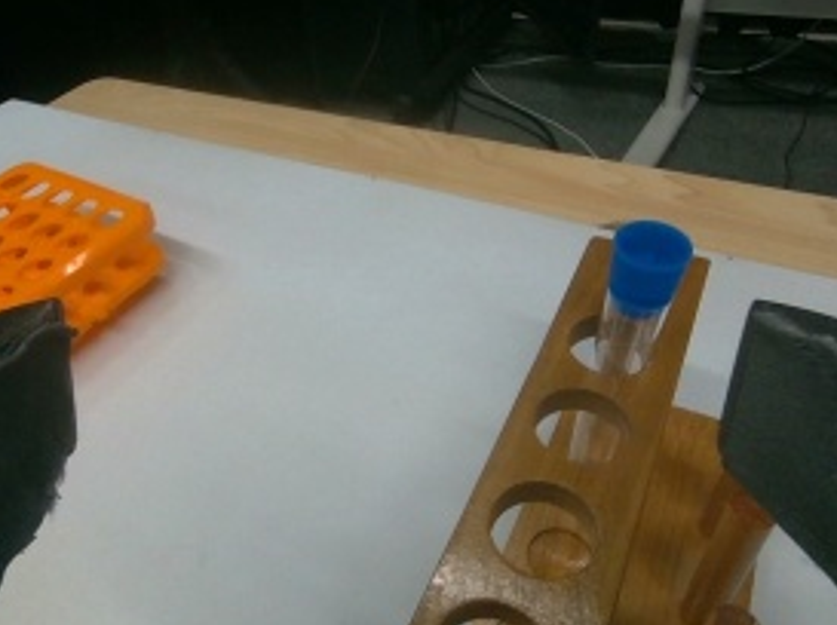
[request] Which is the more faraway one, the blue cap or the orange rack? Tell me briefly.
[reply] It's the orange rack.
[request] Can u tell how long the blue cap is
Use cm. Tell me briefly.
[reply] Best guess, 2.1 cm.
